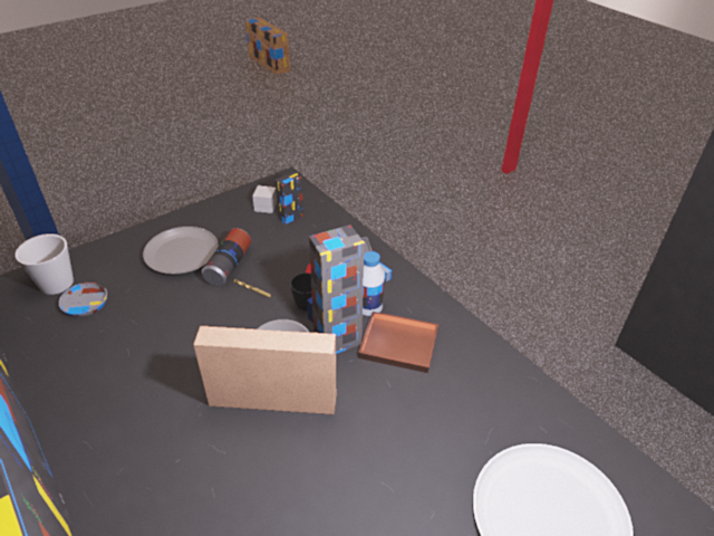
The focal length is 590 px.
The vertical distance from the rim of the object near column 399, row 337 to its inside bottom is 1.2 centimeters.
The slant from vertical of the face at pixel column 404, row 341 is 90°.
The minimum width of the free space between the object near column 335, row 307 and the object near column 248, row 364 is 8.2 centimeters.
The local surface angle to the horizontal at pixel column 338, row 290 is 90°.
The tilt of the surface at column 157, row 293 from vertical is 90°.
